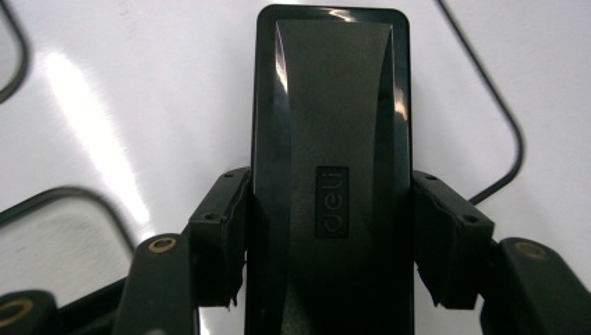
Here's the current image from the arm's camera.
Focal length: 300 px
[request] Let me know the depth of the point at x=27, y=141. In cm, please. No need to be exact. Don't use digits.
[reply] eleven centimetres
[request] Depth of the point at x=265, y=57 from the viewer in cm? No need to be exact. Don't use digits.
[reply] eight centimetres
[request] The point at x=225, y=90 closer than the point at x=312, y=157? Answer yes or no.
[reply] no
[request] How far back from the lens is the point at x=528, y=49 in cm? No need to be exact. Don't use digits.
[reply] fourteen centimetres
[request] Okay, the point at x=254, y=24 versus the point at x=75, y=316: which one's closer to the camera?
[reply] the point at x=75, y=316
